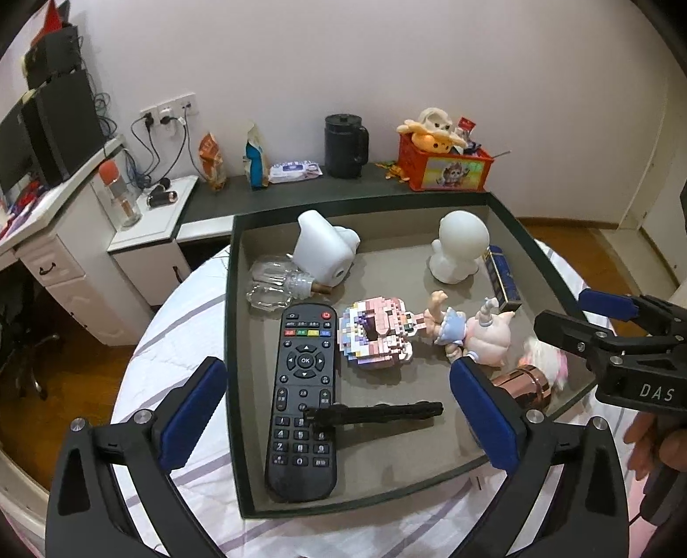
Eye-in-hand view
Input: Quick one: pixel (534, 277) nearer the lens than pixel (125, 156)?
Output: yes
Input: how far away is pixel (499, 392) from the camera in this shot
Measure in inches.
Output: approx. 3.1 inches
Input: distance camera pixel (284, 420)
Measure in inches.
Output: approx. 6.1 inches
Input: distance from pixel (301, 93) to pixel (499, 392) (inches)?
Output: approx. 40.4 inches
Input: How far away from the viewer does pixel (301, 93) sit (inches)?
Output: approx. 31.3 inches
